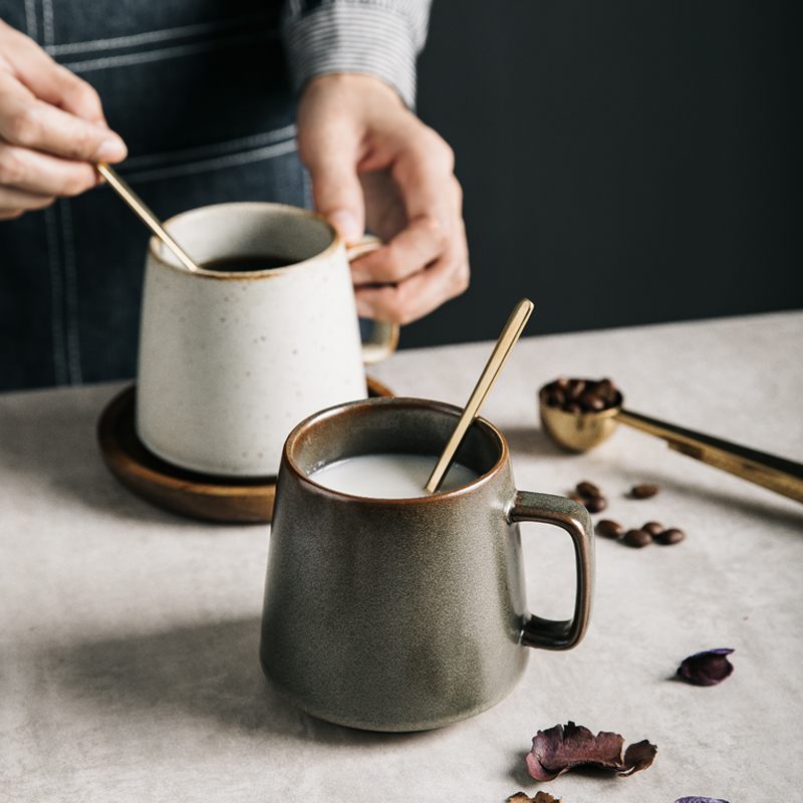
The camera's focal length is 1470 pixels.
A gripper closing on the gray-green ceramic mug at (405, 576) needs an opening of about 11 cm.
Going straight from the wooden coaster at (180, 479) to the gold stirring spoon at (482, 388) covers 19 cm.
The width across the white ceramic mug at (248, 337) works out to 11 cm.
Measured in 3D, the distance from the white ceramic mug at (248, 337) to the gray-green ceramic mug at (405, 576) is 16 cm.
